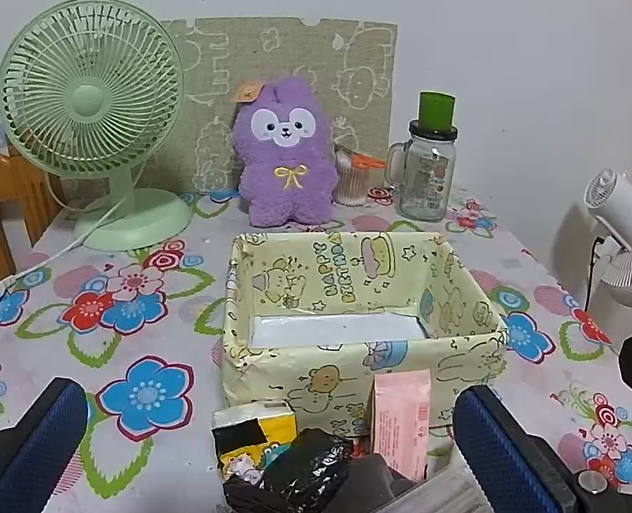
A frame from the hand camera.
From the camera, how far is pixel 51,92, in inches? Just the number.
15.0

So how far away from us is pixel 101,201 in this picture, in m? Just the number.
0.612

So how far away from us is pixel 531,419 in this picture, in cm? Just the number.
33.4

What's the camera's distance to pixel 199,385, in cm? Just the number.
35.6

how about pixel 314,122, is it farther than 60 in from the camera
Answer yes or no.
No.

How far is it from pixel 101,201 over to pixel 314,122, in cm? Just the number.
34.2

